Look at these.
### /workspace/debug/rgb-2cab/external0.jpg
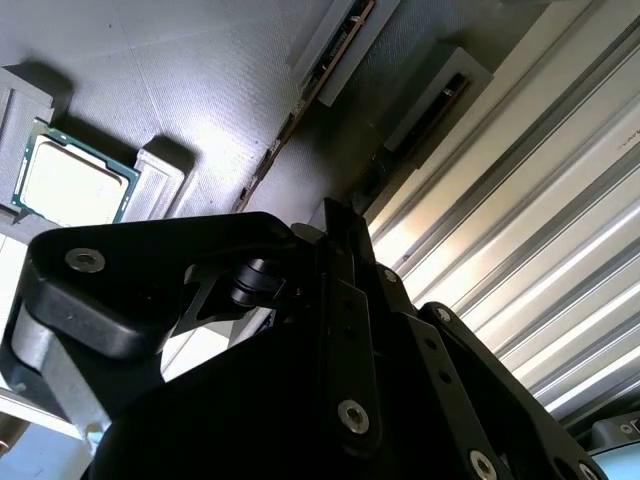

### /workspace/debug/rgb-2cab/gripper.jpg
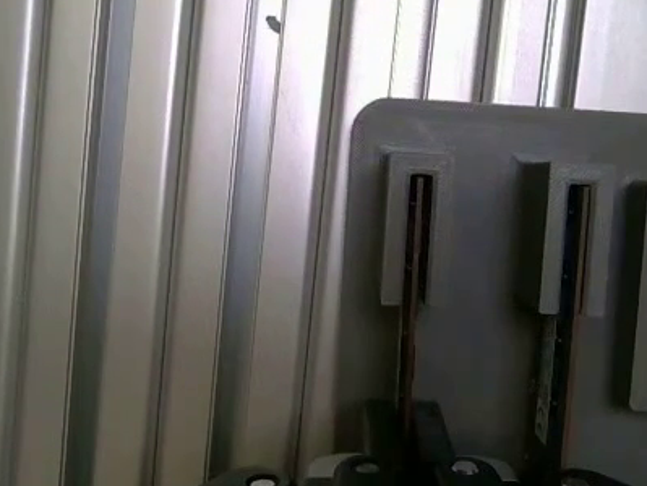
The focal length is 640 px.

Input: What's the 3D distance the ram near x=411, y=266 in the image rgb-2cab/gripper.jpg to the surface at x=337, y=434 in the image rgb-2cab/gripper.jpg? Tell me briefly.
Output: That's roughly 0.051 m.
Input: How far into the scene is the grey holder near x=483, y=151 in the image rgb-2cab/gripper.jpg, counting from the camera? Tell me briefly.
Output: 0.161 m.
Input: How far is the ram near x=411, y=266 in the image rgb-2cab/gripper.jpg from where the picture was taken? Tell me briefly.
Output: It's roughly 0.160 m from the lens.
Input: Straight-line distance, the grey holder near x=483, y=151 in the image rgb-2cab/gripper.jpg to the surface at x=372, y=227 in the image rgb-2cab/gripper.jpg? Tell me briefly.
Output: Around 0.035 m.
